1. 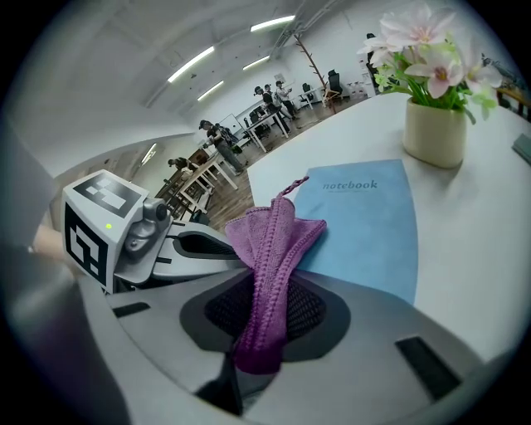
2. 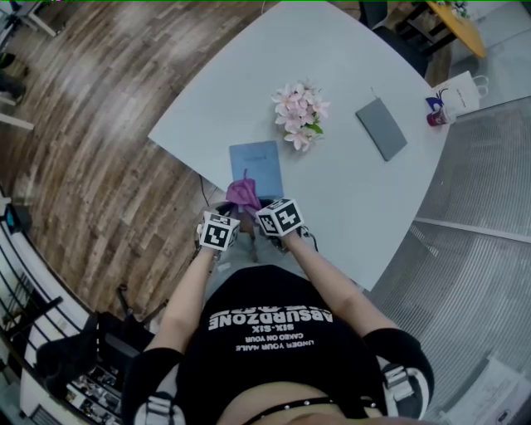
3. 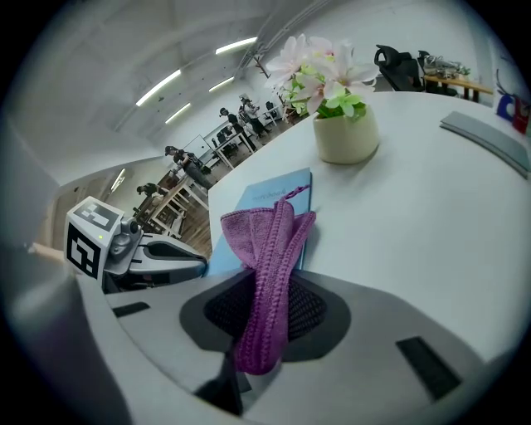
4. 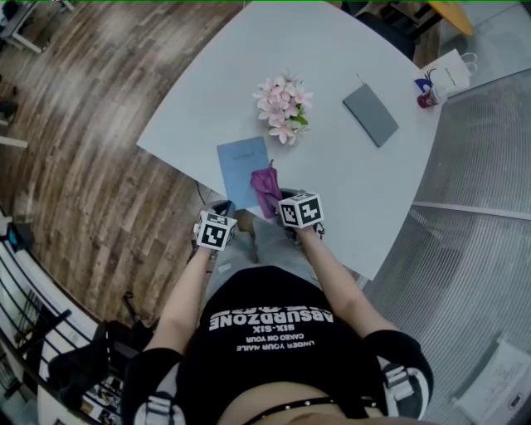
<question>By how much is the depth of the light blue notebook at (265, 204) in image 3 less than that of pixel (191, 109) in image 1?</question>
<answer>396 centimetres.</answer>
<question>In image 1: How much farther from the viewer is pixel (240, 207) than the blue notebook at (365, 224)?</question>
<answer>189 centimetres.</answer>
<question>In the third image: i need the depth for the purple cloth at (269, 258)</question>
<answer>9 centimetres.</answer>
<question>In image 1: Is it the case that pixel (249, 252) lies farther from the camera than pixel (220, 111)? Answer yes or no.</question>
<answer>No.</answer>
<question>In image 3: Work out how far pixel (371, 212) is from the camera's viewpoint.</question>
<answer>12 centimetres.</answer>
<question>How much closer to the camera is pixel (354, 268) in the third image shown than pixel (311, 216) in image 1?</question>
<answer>6 centimetres.</answer>
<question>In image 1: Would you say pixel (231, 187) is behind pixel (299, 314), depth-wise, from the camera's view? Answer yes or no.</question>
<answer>Yes.</answer>
